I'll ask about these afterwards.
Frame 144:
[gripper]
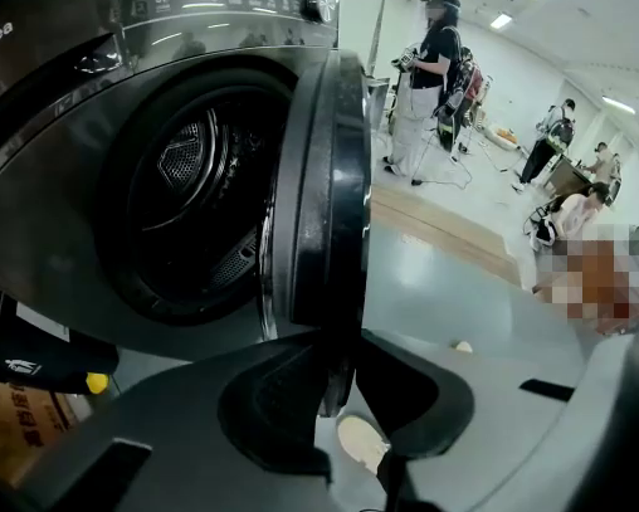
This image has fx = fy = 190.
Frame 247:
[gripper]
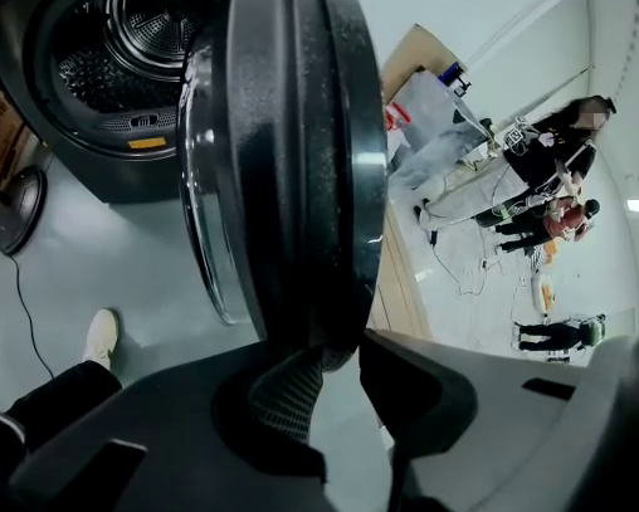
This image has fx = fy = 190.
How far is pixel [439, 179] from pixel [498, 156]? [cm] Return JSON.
{"value_cm": 103.2}
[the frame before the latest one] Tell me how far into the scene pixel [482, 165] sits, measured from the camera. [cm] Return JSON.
{"value_cm": 201.3}
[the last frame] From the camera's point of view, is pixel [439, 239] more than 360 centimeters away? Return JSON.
{"value": false}
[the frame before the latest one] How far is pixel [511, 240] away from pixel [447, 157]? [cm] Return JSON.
{"value_cm": 140.3}
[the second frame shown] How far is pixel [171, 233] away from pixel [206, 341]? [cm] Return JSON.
{"value_cm": 38.0}
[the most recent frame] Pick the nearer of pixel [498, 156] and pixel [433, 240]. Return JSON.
{"value": "pixel [498, 156]"}
